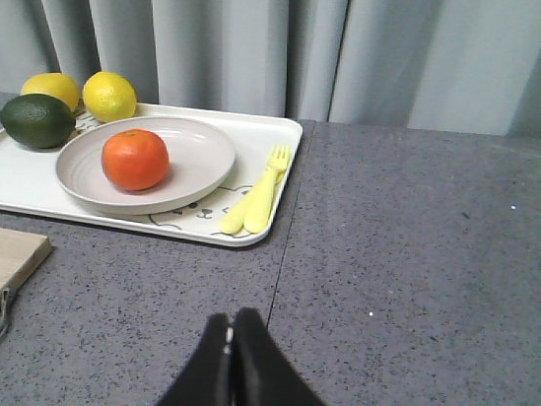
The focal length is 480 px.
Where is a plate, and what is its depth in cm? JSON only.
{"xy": [201, 152], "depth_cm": 58.9}
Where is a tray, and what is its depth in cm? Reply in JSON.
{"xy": [2, 174], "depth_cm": 56.3}
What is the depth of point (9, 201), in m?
0.518
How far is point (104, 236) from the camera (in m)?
0.470
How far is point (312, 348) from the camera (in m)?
0.358
